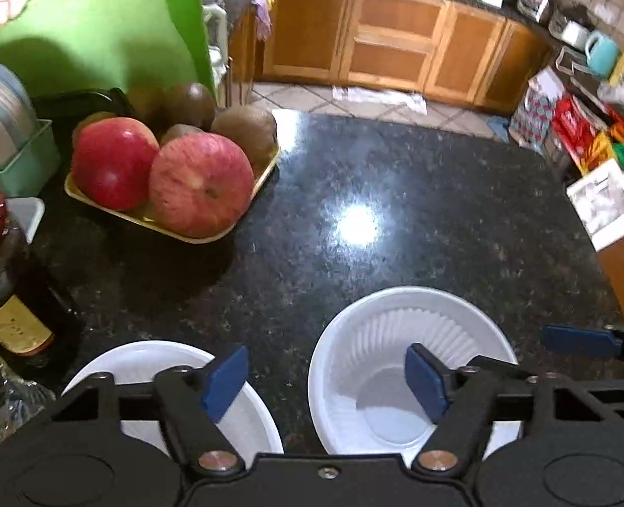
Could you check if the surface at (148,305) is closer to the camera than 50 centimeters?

yes

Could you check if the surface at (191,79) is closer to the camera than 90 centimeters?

yes

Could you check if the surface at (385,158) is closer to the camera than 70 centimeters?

yes

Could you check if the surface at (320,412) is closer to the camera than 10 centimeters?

no

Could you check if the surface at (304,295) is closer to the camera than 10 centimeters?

no

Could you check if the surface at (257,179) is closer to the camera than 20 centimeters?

no

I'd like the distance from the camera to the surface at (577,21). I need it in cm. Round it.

~138 centimeters

